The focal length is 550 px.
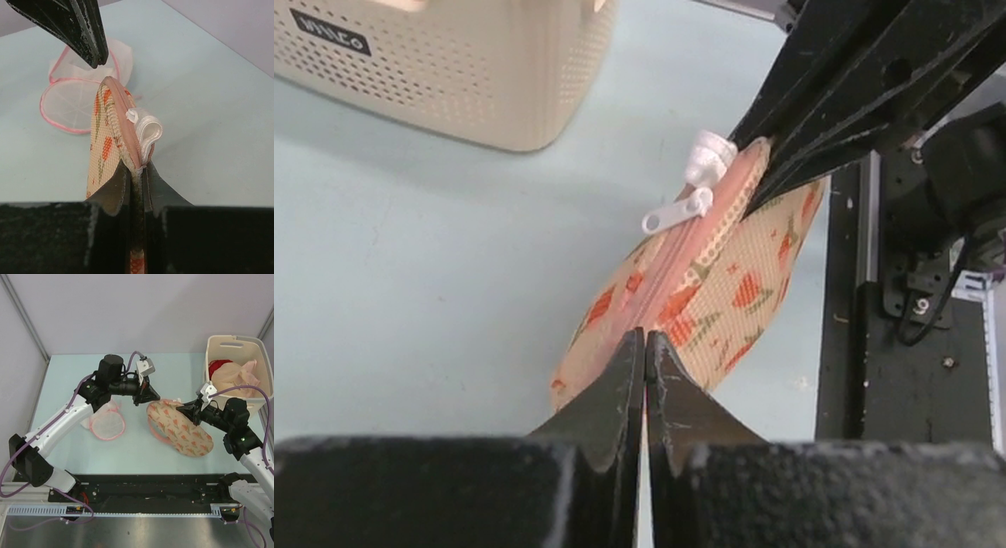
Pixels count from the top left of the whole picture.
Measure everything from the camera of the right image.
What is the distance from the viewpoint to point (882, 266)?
0.51 m

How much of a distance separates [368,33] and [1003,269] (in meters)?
0.60

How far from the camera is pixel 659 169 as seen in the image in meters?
0.53

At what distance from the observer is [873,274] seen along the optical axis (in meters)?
0.51

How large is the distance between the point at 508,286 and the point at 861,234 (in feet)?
1.12

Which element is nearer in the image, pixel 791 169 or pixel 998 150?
pixel 791 169

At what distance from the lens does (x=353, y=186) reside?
478 mm

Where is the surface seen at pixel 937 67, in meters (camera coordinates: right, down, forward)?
(0.096, -0.067, 0.174)

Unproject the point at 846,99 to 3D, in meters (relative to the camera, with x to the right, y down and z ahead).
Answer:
(0.068, -0.057, 0.178)

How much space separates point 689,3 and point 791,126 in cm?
50.4

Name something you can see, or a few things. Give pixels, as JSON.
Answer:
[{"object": "bag", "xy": [700, 289]}]

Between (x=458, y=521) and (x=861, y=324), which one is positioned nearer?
(x=458, y=521)

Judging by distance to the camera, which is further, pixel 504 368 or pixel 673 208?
pixel 504 368

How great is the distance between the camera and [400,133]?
0.51 meters

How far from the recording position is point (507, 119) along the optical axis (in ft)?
1.52

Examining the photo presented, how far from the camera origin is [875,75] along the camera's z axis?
0.566 ft

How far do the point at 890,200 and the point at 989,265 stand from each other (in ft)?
0.37

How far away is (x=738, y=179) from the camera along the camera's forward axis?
18.0cm
